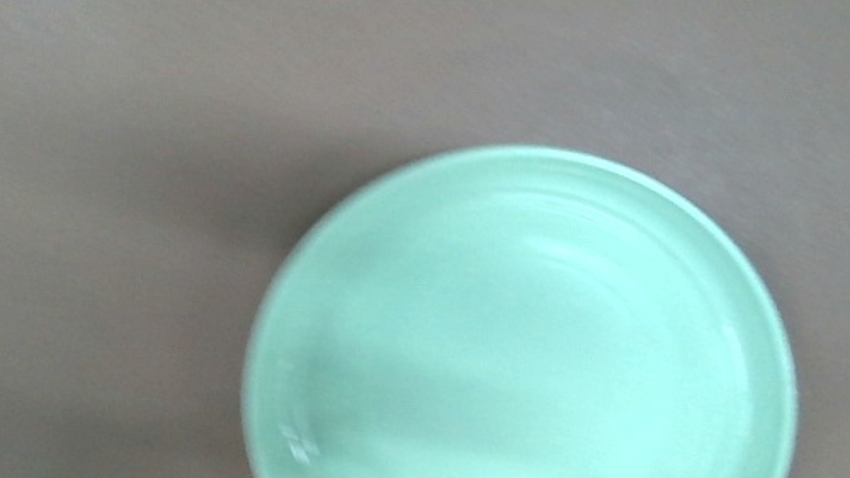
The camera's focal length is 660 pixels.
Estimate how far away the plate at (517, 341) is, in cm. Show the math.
Real size ~ 19.6 cm
Edges: (264, 302), (791, 451)
Size in pixels = sqrt((791 - 264)**2 + (451 - 302)**2) = 548 px
Distance = focal length * real size / size in pixels = 660 * 19.6 / 548 = 23.6 cm
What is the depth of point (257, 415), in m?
0.248
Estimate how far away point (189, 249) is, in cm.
26.2
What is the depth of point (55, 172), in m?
0.260
